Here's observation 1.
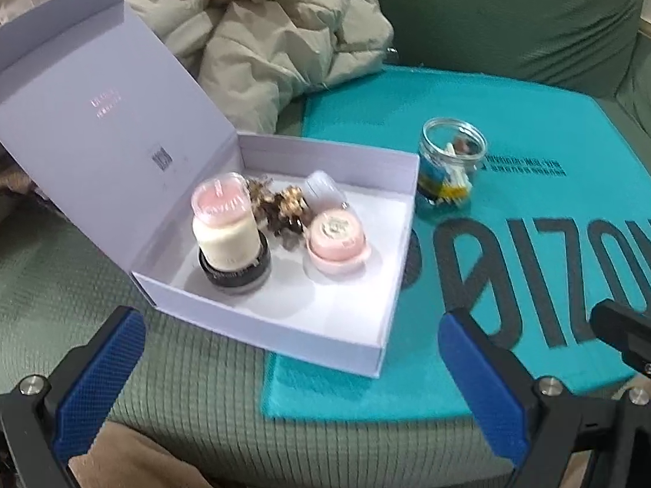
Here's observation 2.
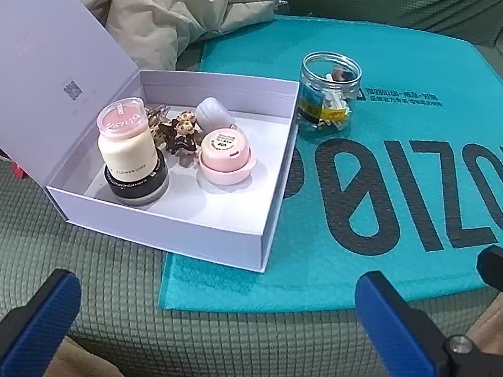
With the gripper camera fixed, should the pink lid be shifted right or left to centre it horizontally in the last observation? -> right
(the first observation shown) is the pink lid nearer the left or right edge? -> left
